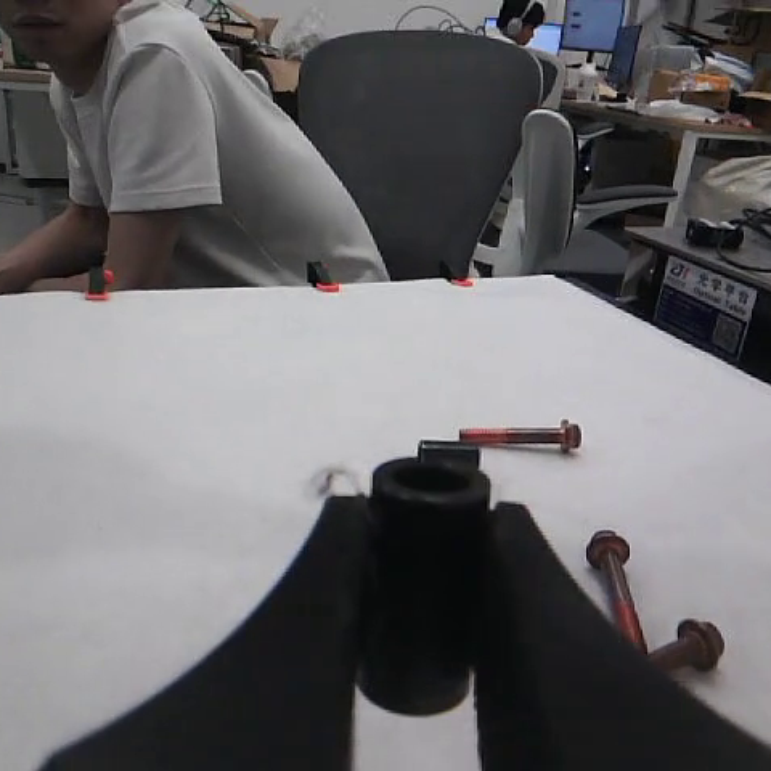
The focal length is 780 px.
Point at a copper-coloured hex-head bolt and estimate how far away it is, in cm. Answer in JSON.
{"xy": [699, 646], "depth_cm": 31.3}
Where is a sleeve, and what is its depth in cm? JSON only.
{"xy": [161, 137], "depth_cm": 89.0}
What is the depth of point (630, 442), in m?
0.507
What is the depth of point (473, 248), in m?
1.212
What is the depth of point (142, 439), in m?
0.442
